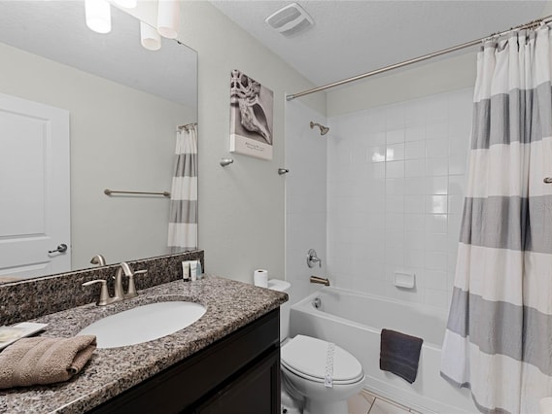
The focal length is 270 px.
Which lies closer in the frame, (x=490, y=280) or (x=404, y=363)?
(x=490, y=280)

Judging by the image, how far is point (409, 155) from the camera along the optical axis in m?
2.45

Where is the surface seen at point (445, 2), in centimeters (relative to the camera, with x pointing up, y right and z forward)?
(117, 97, 160)

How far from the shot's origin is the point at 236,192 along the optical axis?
5.60 feet

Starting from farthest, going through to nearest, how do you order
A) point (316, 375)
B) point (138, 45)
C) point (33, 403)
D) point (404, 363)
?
point (404, 363) → point (316, 375) → point (138, 45) → point (33, 403)

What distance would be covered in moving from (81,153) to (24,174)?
0.19 m

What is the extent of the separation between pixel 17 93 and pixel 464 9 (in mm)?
2270

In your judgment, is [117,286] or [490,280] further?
[490,280]

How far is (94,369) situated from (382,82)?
9.33 feet

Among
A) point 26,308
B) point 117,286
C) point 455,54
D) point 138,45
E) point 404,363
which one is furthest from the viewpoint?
point 455,54

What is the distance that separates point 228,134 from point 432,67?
1.89 m

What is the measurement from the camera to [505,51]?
1.54 m

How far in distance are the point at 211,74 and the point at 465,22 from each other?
1.66 metres

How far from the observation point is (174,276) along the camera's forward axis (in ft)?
4.18

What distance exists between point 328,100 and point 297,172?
1.01 m

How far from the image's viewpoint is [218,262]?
156cm

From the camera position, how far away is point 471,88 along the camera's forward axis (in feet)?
7.16

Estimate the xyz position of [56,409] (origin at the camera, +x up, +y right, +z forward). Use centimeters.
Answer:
(-35, -38, 44)

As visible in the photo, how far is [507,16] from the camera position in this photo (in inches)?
68.5

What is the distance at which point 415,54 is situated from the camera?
2.16 m

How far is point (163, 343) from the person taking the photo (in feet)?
2.26

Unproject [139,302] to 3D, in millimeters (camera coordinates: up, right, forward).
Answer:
(-365, -522, 997)

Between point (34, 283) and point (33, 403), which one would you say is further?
point (34, 283)
